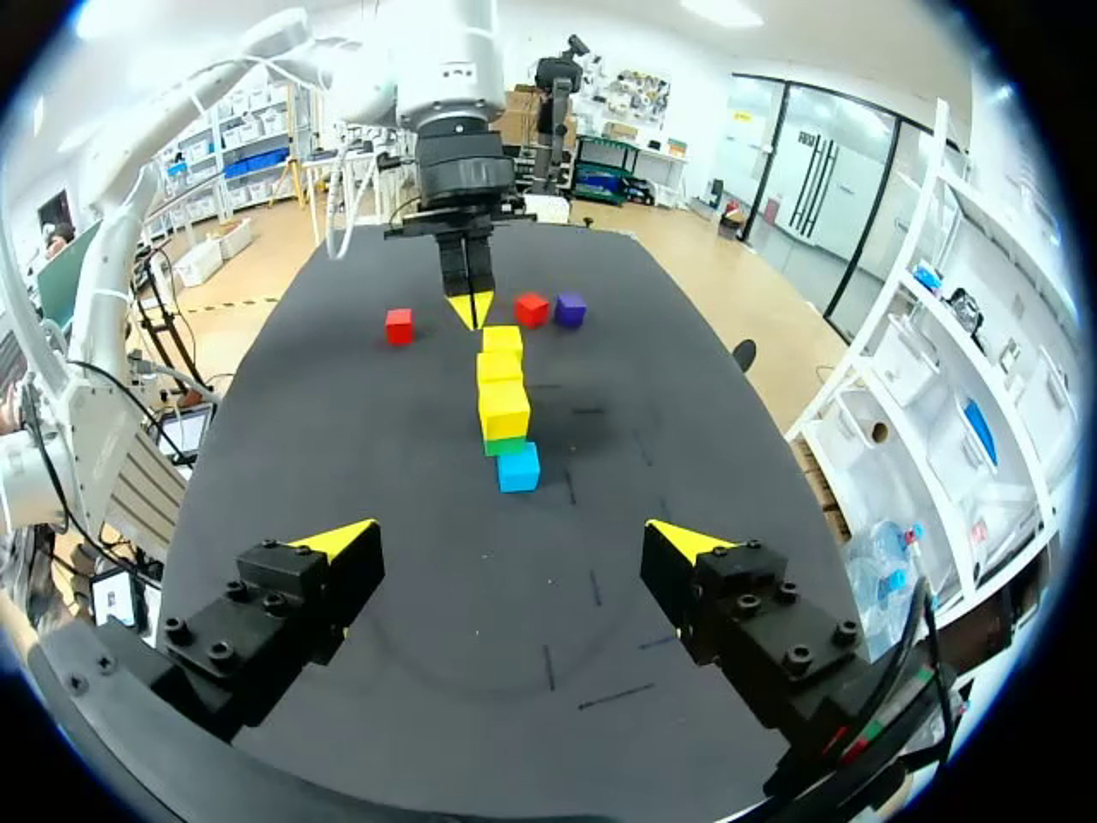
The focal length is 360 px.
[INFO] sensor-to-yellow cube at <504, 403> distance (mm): 245
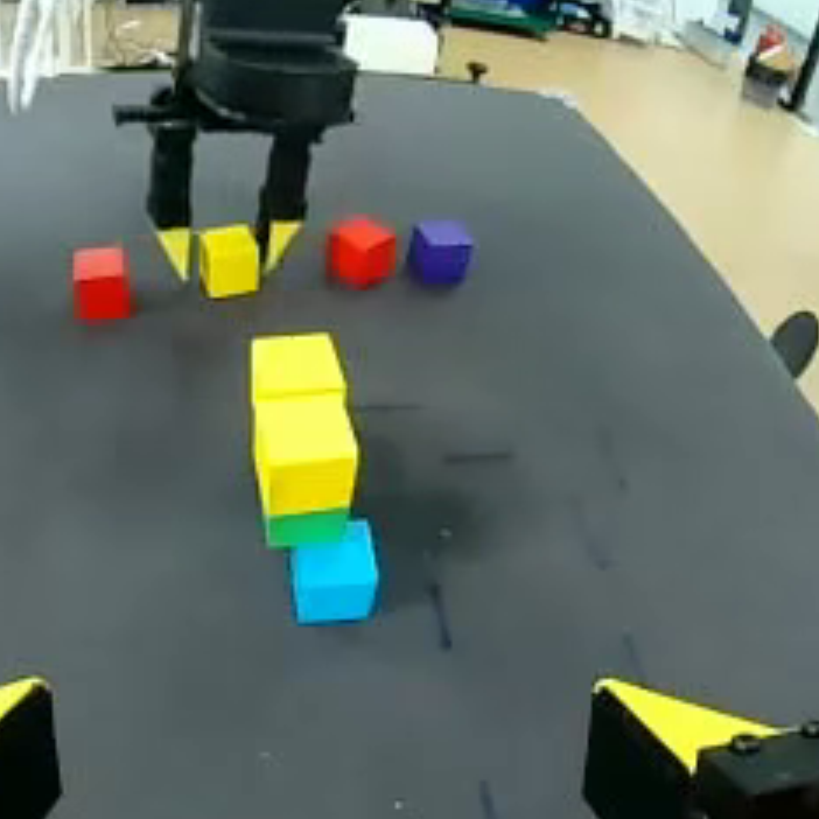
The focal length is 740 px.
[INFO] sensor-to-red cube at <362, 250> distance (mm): 440
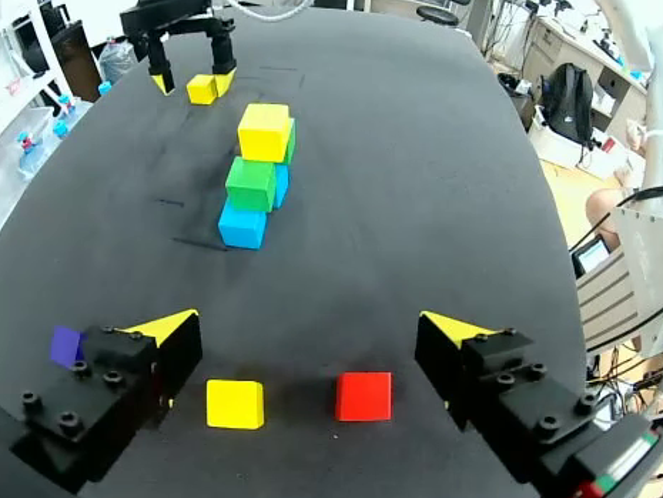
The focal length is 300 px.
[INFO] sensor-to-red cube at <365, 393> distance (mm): 148
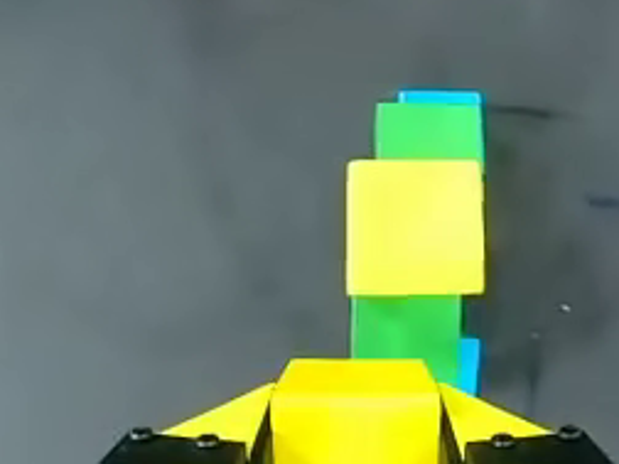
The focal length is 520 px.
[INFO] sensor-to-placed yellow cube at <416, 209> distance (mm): 115
